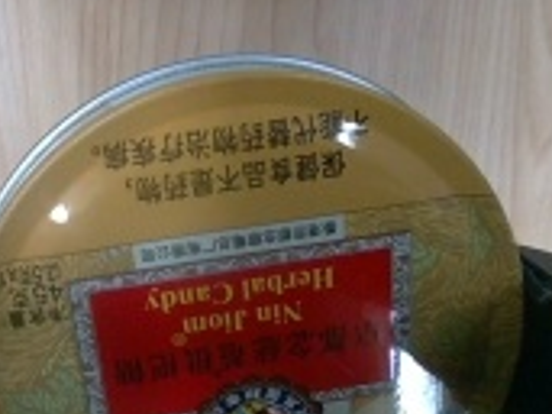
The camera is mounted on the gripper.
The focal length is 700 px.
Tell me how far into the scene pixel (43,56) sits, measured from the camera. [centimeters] 22.9 centimeters
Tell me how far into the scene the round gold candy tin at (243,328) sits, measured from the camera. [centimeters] 7.9 centimeters
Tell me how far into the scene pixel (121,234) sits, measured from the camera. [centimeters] 7.4 centimeters
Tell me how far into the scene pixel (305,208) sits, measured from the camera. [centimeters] 7.7 centimeters
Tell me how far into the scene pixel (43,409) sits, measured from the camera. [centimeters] 7.7 centimeters
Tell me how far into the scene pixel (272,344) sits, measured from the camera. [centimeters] 8.0 centimeters
